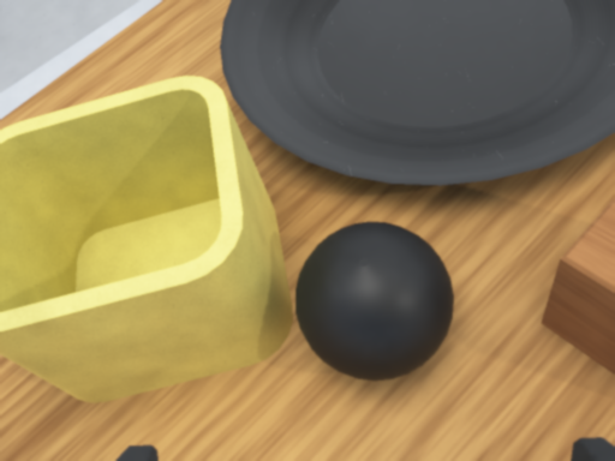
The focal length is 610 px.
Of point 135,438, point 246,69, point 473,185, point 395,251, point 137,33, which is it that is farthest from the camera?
point 137,33

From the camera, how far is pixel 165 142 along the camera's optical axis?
10.06 inches

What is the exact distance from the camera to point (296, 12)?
0.344m

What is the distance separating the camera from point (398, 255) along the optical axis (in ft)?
0.653

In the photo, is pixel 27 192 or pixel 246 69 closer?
pixel 27 192

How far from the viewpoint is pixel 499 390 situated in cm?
22.3

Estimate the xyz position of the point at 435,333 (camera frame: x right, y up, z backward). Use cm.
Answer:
(4.2, -3.4, -20.1)

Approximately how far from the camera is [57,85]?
1.206ft

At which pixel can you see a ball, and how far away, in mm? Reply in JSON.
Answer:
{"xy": [374, 300], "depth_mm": 193}

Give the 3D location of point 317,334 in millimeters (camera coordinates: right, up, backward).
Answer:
(3, -35, -204)

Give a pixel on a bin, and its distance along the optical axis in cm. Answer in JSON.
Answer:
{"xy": [130, 221], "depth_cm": 29.5}

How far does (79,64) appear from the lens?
0.374 meters

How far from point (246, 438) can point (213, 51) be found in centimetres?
22.4

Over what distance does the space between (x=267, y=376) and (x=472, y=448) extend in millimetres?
82

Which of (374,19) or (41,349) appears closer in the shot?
(41,349)

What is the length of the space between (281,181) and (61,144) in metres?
0.100

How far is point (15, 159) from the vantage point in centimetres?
24.5

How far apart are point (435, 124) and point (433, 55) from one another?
0.046 metres

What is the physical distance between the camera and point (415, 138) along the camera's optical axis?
0.282 meters

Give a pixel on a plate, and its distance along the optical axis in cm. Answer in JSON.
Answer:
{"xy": [424, 83], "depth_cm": 30.4}
